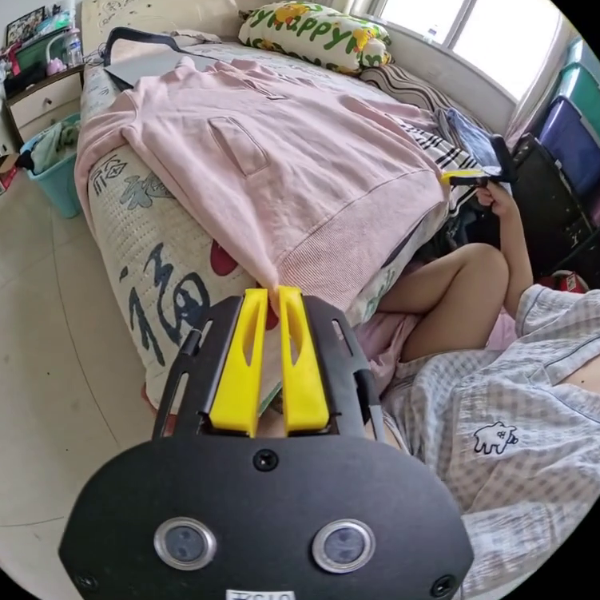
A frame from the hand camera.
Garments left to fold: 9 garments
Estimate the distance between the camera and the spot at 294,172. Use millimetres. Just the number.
247
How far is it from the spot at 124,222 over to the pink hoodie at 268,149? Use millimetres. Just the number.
207
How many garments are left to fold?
There are 9 garments left to fold.
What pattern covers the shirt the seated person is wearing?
Checkered
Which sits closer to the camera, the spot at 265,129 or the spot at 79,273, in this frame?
spot at 265,129
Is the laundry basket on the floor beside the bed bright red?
No, the basket on the floor beside the bed is light blue.
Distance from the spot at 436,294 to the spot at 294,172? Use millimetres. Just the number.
528
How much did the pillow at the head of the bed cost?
I can't tell what the pillow cost from the photo.
